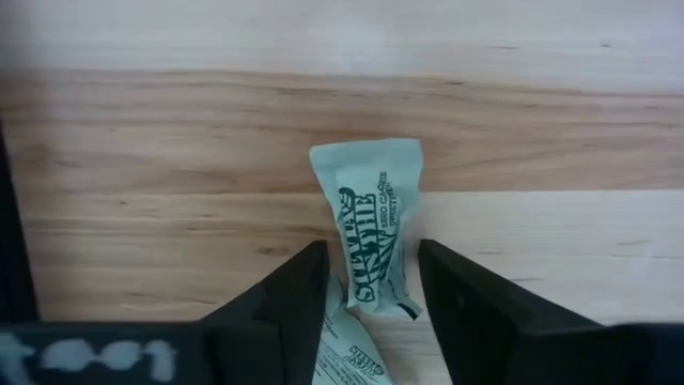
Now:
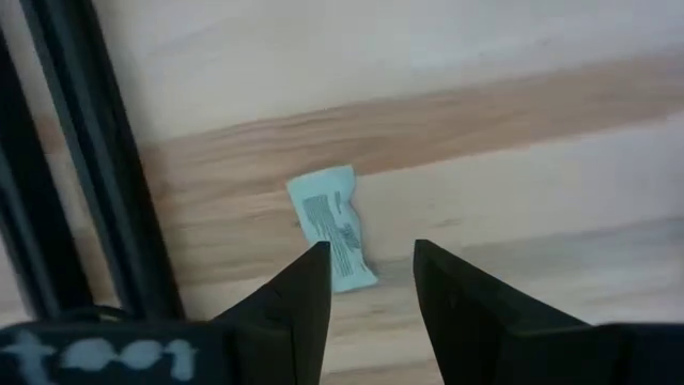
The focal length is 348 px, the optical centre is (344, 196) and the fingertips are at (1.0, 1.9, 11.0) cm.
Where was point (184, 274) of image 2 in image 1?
[58, 304]
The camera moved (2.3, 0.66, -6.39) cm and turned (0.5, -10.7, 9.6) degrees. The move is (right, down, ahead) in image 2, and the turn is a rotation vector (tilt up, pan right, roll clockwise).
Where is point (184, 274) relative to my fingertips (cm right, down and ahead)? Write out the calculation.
In image 1: (58, 304)
Lens distortion: small
With the camera's turn undone = (58, 304) rotated by (-0.5, 10.7, -9.6) degrees = (171, 331)
Disparity in y = 331 - 274 = 57 px
Pixels from centre = 331 - 196 = 135 px
Depth = (focal length × move down - pixels from centre × move ahead) / disparity = (348 × 0.66 - 135 × (-6.39)) / 57 = (229.68 - (-862.65)) / 57 = 1092.33 / 57 = 19.2 cm
Right of the camera = (x - centre x) × depth / focal length = (184 - 344) × 19.2 / 348 = -8.8 cm
Down from the camera = (y - centre y) × depth / focal length = (274 - 196) × 19.2 / 348 = 4.3 cm
Offset = (right, down, depth) - fingertips = (-8.8, 4.3, 19.2) - (1.0, 1.9, 11.0) = (-9.8, 2.4, 8.2) cm
Between the fingers? no
